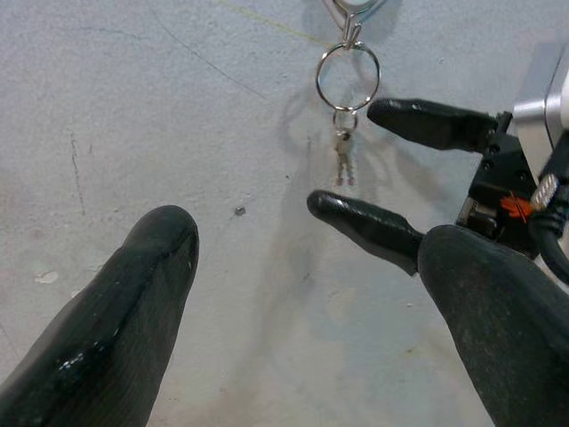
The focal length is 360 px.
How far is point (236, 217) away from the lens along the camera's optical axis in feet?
0.919

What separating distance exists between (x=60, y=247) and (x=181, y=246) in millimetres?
234

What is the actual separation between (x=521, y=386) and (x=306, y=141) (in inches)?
8.56

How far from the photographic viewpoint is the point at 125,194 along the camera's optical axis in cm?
25.9

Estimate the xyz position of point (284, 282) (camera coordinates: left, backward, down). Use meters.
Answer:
(0.004, -0.312, 0.059)

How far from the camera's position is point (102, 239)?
271mm

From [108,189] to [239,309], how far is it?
146 mm

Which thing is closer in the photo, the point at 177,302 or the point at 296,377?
the point at 177,302

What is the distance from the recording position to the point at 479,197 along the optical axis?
7.28 inches

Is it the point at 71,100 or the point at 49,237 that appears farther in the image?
the point at 49,237

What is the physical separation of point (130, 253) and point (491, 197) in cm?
17.2

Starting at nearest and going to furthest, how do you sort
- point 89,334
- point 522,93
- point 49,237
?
1. point 89,334
2. point 522,93
3. point 49,237

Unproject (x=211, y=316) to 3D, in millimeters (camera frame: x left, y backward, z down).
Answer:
(68, -315, 89)

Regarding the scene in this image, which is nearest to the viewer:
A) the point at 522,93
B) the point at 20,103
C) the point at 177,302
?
the point at 177,302

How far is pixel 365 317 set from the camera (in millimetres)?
341

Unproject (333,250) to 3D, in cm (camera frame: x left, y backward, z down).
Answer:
(-3.8, -30.6, 3.1)

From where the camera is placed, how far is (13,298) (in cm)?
28.0

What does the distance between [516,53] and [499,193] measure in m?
0.148

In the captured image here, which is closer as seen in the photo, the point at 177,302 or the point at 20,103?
the point at 177,302

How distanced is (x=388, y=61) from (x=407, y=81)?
20 mm

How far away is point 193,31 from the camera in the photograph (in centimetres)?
22.4

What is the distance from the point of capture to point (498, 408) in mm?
70

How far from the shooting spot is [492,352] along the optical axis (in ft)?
0.235
